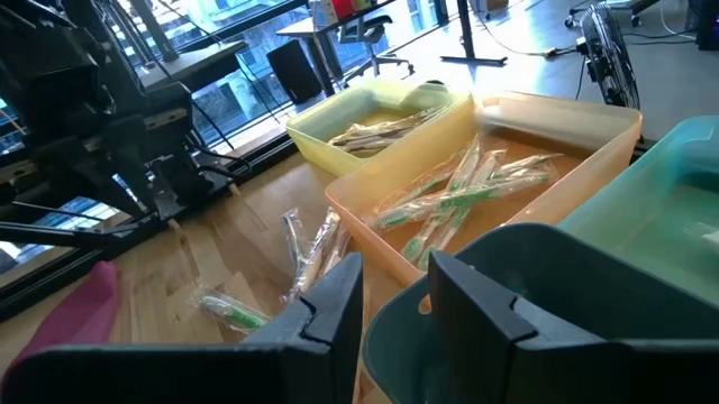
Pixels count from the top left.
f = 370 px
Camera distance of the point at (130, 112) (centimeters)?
32.0 cm

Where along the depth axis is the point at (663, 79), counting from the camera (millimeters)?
2018 mm

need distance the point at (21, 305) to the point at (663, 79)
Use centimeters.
275.4 cm

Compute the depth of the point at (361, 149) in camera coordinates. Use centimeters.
55.0 cm

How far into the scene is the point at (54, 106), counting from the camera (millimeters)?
280 mm

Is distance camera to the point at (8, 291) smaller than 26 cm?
No

